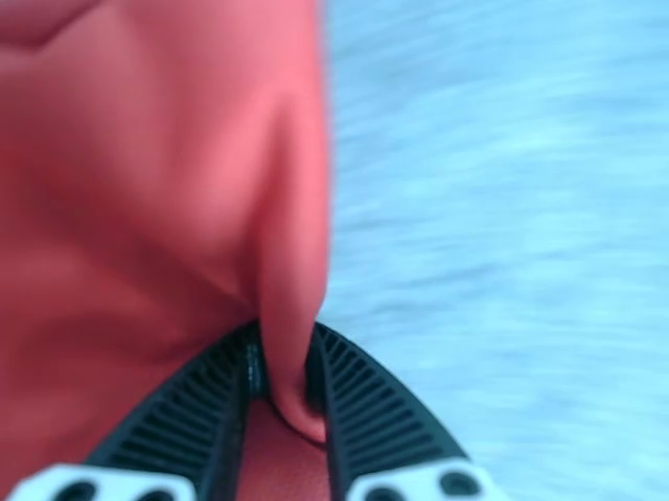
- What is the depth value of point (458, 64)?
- ~11.9 centimeters
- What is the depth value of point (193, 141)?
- ~11.9 centimeters
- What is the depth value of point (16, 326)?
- ~12.9 centimeters
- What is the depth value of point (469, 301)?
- ~13.3 centimeters
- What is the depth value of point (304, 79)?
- ~11.6 centimeters
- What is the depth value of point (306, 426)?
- ~12.4 centimeters
